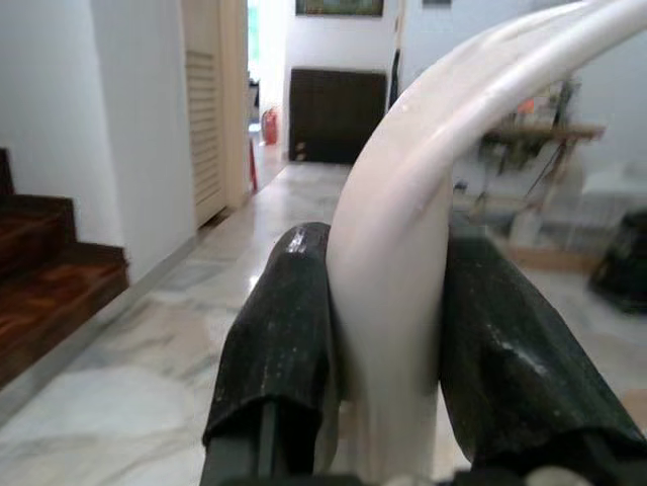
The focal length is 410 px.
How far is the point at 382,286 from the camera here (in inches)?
2.48

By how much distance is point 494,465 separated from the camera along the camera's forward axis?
9.0 centimetres

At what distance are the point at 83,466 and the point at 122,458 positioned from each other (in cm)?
7.4

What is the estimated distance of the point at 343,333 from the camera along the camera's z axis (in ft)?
0.225

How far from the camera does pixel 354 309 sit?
66 millimetres

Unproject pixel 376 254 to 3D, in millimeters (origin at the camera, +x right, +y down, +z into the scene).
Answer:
(8, 3, 62)

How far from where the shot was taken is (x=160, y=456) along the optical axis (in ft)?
2.886

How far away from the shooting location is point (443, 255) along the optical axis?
0.217 ft

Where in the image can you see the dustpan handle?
[405,254]

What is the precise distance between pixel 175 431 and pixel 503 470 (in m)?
1.004

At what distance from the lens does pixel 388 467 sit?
0.080 m

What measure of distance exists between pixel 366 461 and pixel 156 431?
1016 millimetres

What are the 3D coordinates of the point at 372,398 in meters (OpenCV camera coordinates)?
(0.009, 0.029, 0.073)

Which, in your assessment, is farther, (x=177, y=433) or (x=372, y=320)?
(x=177, y=433)

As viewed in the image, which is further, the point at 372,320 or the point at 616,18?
the point at 616,18

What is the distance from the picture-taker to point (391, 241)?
6.1 centimetres
